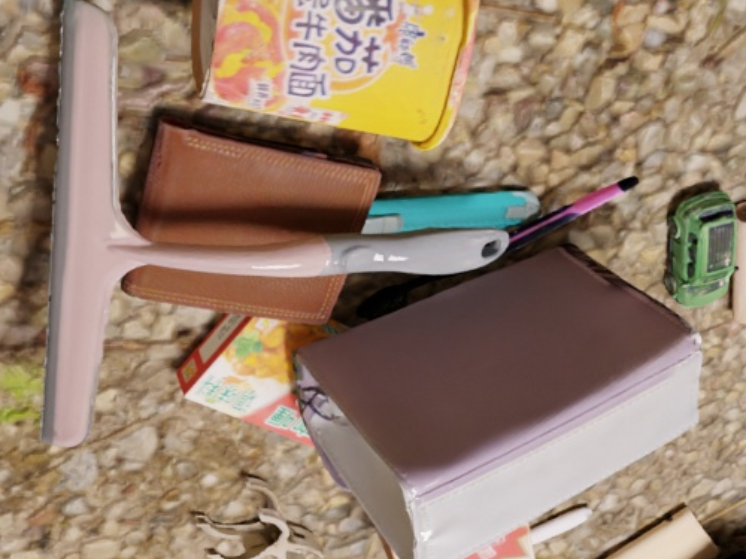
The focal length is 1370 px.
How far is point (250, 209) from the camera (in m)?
0.723
